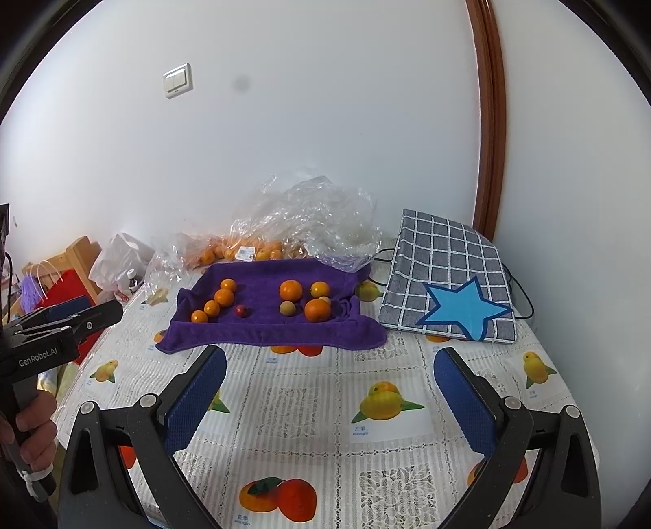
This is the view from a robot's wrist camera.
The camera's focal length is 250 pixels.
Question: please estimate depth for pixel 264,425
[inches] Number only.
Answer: 10.3

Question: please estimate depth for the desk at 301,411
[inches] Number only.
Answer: 11.0

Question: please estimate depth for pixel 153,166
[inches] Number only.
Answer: 22.4

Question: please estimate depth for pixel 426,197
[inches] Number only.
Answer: 24.5

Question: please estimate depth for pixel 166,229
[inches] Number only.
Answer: 27.5

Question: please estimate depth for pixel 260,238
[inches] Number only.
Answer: 24.8

